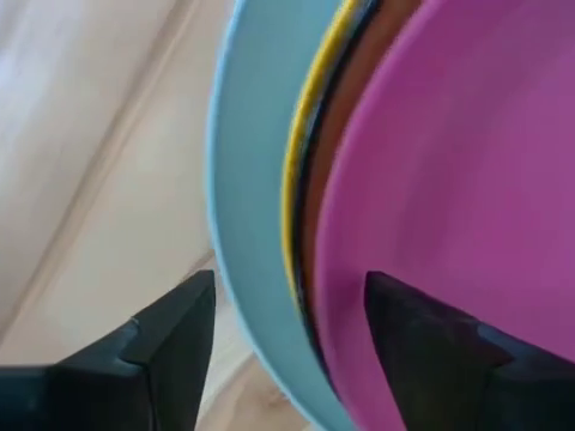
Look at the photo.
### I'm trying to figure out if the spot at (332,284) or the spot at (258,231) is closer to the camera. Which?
the spot at (332,284)

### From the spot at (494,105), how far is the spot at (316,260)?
2.3in

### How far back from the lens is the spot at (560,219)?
4.3in

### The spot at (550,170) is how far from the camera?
4.1in

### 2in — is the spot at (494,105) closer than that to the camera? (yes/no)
no

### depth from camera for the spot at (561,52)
3.7in

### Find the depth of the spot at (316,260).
3.9in

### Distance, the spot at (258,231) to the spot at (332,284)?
1.5in

